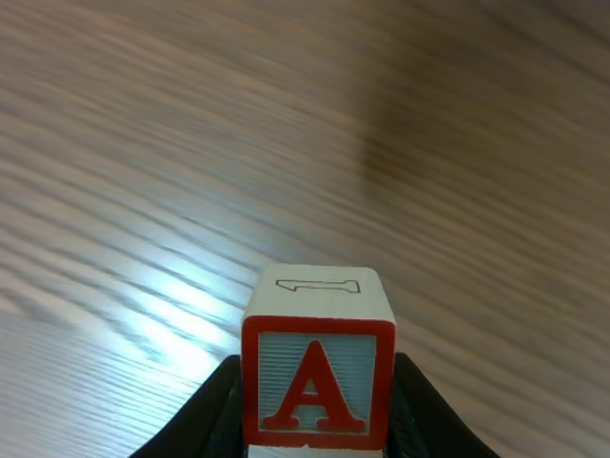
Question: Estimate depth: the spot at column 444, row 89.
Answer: 6.8 in

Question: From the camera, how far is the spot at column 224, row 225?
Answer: 7.3 in

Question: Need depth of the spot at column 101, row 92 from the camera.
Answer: 6.9 in

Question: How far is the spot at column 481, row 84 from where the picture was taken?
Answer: 6.7 in

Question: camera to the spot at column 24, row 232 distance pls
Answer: 7.5 in

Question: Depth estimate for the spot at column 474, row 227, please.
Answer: 7.2 in

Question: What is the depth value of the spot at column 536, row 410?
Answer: 7.9 in

